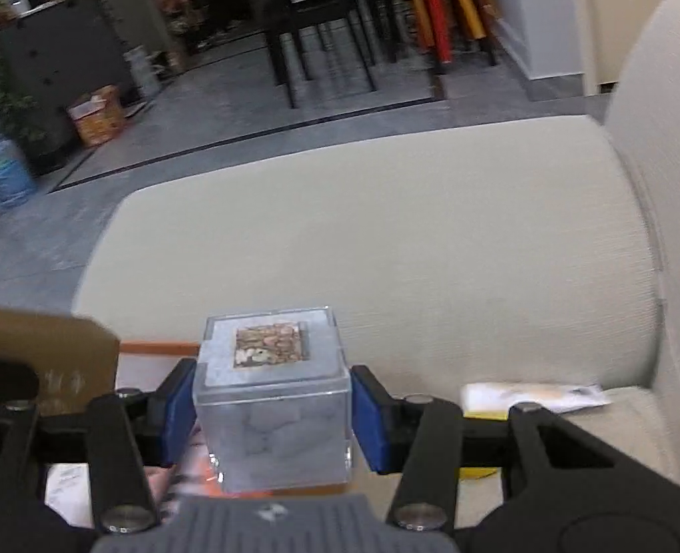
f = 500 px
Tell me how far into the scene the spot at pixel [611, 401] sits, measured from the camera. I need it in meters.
0.31
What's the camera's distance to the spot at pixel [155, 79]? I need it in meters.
3.49
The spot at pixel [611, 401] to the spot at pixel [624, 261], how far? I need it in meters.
0.11
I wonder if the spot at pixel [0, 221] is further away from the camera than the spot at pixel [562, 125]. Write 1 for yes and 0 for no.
1
